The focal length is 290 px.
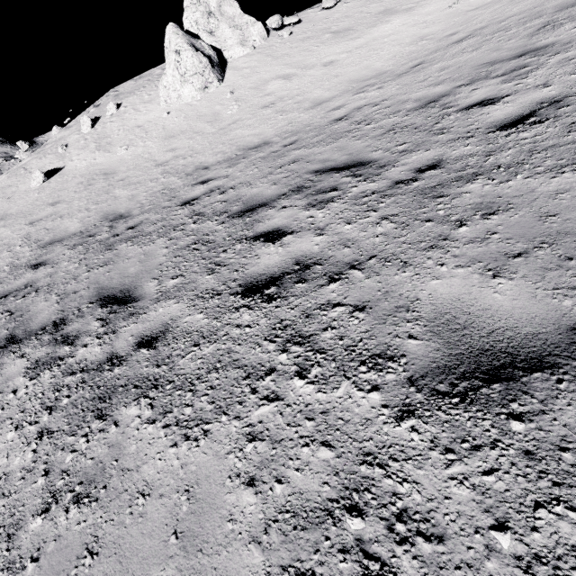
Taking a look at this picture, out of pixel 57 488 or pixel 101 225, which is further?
pixel 101 225

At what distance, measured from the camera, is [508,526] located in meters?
1.25

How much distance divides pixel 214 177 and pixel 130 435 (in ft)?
20.3

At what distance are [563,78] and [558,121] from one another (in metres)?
1.39

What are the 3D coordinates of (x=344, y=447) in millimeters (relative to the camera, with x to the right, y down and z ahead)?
(336, 953, 1719)

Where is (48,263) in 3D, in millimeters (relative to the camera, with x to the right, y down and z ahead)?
(-5247, -541, 6301)

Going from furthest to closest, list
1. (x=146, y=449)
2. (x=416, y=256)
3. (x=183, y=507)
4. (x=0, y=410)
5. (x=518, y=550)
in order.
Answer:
(x=0, y=410) > (x=416, y=256) > (x=146, y=449) > (x=183, y=507) > (x=518, y=550)

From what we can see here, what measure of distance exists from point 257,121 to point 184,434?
9777 millimetres

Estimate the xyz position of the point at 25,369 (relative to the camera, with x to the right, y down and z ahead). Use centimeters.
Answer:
(-323, 100, 355)

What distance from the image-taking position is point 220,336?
2.88 meters

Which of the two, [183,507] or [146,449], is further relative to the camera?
[146,449]

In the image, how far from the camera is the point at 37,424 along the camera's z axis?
280cm

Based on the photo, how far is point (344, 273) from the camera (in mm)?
2902

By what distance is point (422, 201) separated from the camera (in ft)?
11.1

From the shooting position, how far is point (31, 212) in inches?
364

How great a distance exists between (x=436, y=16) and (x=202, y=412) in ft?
45.6

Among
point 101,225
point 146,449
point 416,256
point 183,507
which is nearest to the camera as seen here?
point 183,507

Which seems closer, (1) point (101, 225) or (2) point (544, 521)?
(2) point (544, 521)

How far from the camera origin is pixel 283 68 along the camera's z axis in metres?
11.6

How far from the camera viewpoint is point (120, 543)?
1747 mm

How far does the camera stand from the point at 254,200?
17.0ft

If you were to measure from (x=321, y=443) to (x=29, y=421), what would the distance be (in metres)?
3.01

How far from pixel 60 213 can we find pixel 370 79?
996 centimetres
